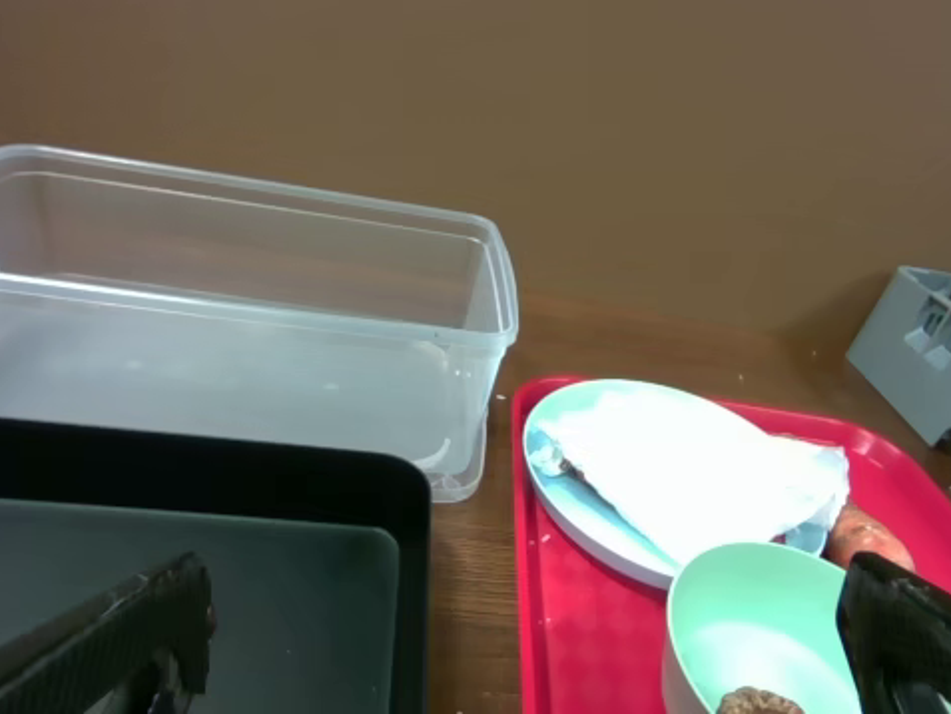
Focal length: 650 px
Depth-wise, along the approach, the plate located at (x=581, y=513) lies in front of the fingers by 8.2 inches.
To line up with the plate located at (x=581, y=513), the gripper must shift right.
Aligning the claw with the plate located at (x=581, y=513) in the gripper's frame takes 1.1 inches to the right and 6.2 inches down.
